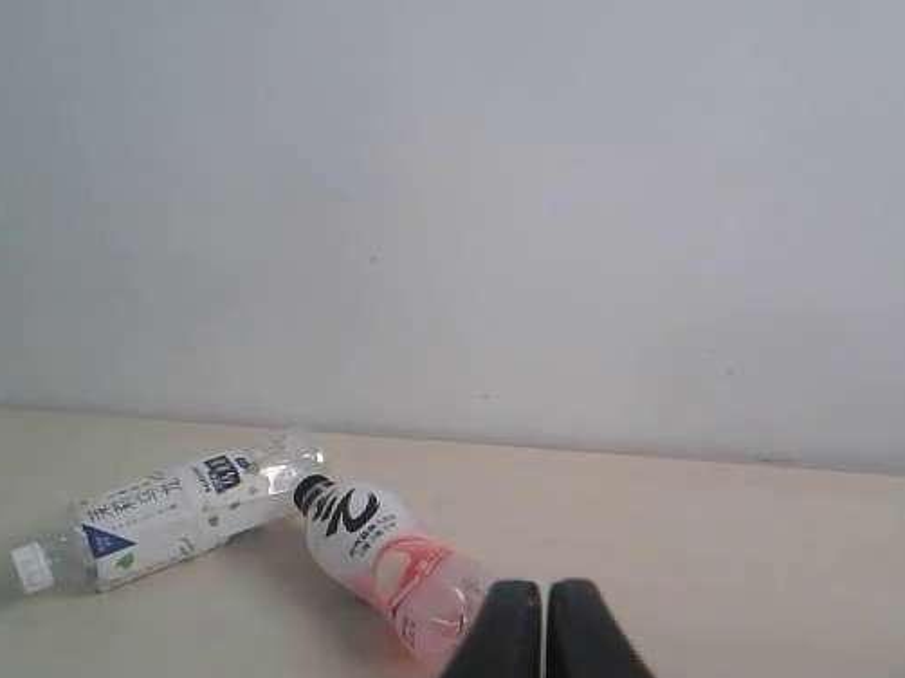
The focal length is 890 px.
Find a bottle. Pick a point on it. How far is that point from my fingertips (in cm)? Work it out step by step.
Where the fingertips would meet: at (551, 648), depth ≈ 12.0 cm
Bottle: at (152, 523), depth ≈ 60.2 cm
Forward = object depth − fingertip depth = 60.2 − 12.0 = 48.2 cm
Right of the fingertips ≈ -26.2 cm
Down from the fingertips ≈ 5.1 cm
Distance = √(forward² + right² + down²) = √(48.2² + (-26.2)² + 5.1²) = 55.1 cm
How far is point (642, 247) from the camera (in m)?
0.707
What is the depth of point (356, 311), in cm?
76.2
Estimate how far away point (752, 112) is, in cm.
64.8
